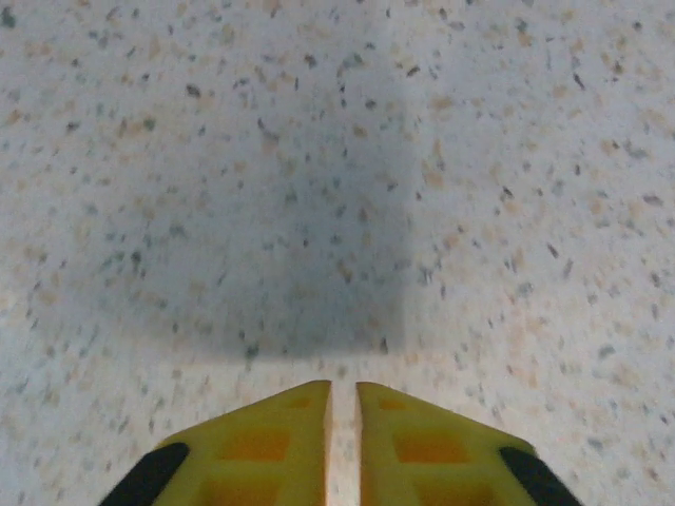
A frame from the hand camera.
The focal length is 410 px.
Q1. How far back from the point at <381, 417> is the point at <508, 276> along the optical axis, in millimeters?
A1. 32 mm.

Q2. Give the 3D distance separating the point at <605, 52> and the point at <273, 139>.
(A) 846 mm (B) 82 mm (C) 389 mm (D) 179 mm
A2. B

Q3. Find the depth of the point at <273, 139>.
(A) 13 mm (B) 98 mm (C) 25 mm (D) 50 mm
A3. B

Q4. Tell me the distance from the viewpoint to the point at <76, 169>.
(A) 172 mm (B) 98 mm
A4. B

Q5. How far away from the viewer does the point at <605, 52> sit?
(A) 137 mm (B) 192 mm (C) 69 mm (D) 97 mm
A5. D

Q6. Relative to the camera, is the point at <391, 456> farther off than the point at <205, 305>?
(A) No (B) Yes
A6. A

